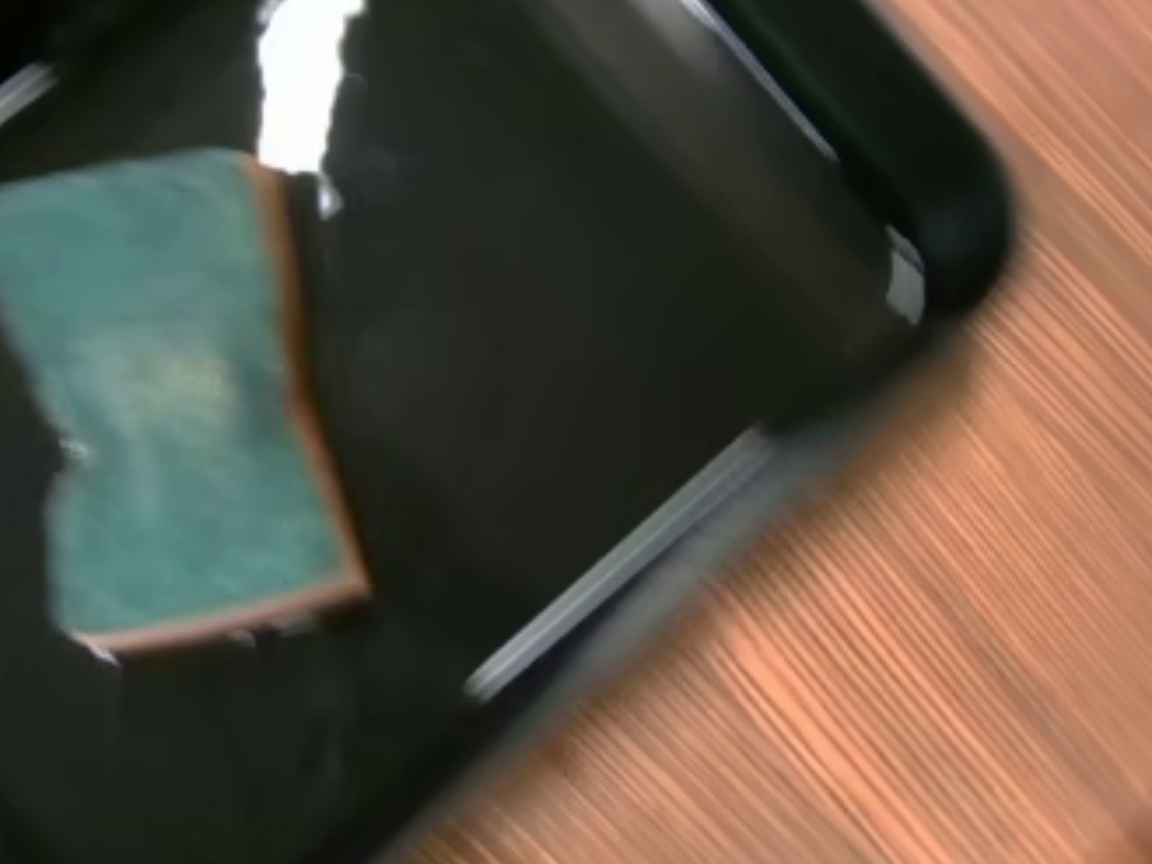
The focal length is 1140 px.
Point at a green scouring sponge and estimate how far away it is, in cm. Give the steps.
Pixel: (134, 250)
Opposite edges: (113, 166), (215, 634)
Size in the image = √((215 - 113)² + (634 - 166)²) = 479 px
Real size ≈ 9.4 cm
Depth = focal length · real size / size in the image = 1140 · 9.4 / 479 = 22.4 cm
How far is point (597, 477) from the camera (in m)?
0.26
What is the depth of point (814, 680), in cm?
26.7
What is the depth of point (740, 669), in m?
0.27
